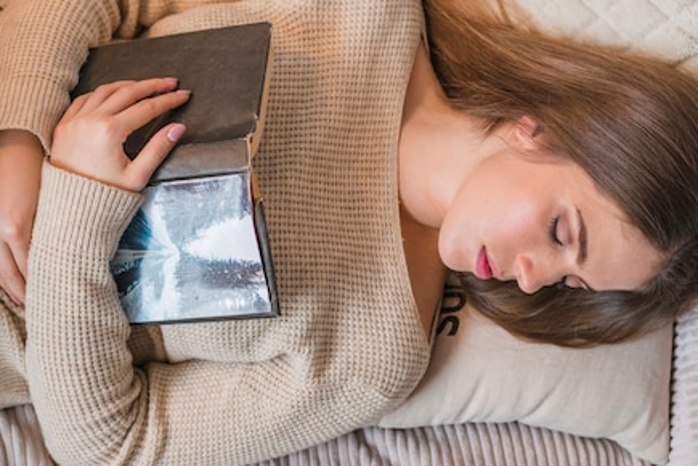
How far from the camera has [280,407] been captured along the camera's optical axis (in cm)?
114

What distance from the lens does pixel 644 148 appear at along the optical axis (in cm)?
109

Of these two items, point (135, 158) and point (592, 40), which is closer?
point (135, 158)

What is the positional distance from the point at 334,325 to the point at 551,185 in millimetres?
305

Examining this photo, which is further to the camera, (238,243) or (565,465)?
(565,465)

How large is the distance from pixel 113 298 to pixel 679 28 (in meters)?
0.77

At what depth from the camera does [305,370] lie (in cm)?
113

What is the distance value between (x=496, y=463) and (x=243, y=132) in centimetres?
61

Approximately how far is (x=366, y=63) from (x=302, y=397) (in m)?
0.42

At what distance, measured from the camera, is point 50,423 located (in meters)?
1.11

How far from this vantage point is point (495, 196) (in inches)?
42.5

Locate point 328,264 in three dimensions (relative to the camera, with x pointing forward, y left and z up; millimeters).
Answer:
(1142, 26, -38)

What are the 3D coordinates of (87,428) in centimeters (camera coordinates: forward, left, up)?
(110, 31, -23)

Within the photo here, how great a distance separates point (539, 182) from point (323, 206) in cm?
26

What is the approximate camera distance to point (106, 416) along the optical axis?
1101mm

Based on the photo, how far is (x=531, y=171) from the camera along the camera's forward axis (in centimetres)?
109

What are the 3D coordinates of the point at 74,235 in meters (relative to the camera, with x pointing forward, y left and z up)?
(1.01, 0.30, 0.00)

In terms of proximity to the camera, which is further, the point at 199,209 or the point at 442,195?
the point at 442,195

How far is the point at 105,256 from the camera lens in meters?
1.02

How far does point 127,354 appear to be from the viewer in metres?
1.11

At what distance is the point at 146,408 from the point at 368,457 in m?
0.31
